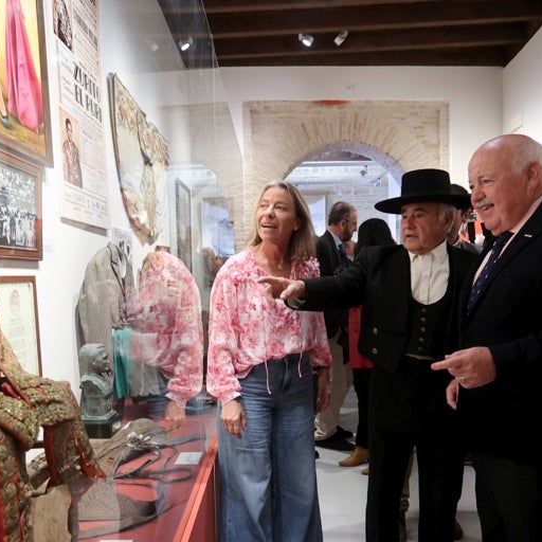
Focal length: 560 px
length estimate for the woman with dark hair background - 1.66 m
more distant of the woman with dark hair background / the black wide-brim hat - the woman with dark hair background
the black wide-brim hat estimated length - 0.39 m
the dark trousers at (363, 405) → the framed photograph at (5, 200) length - 2.74 m
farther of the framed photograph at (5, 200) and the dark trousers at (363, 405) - the dark trousers
